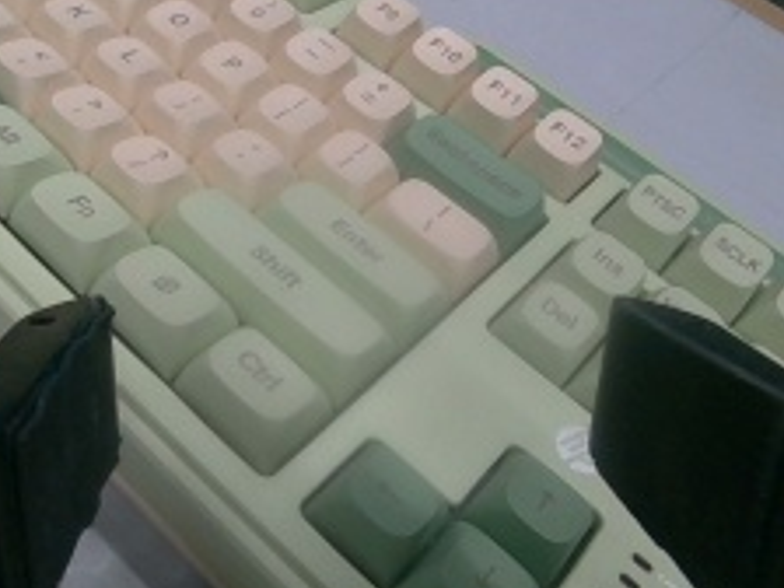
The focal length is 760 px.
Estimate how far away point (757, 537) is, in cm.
7.0
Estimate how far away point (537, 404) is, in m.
0.145
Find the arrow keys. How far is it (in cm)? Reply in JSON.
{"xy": [474, 544], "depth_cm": 11.9}
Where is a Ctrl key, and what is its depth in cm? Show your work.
Pixel: (257, 386)
Opposite edges: (210, 352), (302, 443)
Apparent size = sqrt((302 - 210)^2 + (443 - 352)^2) = 129 px
Actual size ≈ 2.2 cm
Distance from the camera = focal length * actual size / apparent size = 760 * 2.2 / 129 = 13.0 cm
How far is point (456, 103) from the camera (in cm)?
18.8
